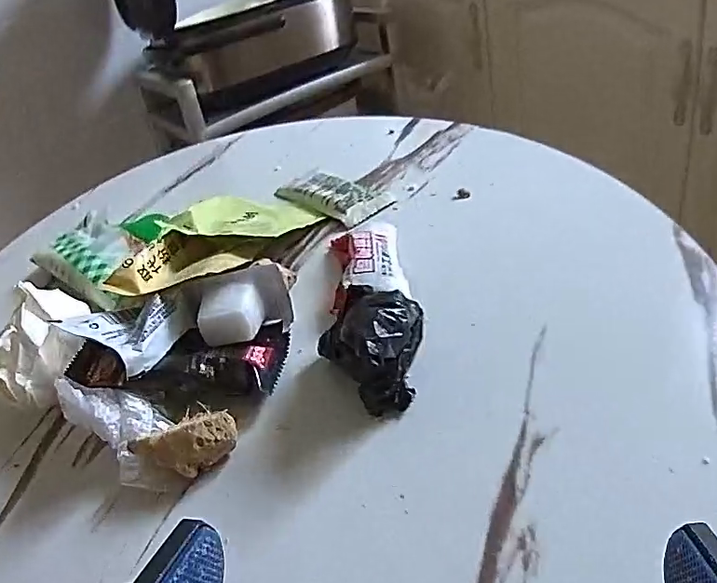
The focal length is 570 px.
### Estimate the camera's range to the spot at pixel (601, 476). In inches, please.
The spot at pixel (601, 476) is at a depth of 6.6 inches.

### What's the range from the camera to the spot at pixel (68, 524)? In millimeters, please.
The spot at pixel (68, 524) has a depth from the camera of 195 millimeters.

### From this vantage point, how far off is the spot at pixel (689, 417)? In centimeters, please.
The distance between the lens and the spot at pixel (689, 417) is 17.4 centimeters.

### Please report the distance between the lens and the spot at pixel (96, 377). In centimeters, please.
Along the camera's viewing axis, the spot at pixel (96, 377) is 21.5 centimeters out.

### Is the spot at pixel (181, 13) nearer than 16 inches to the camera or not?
Nope

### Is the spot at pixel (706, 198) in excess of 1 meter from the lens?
Nope

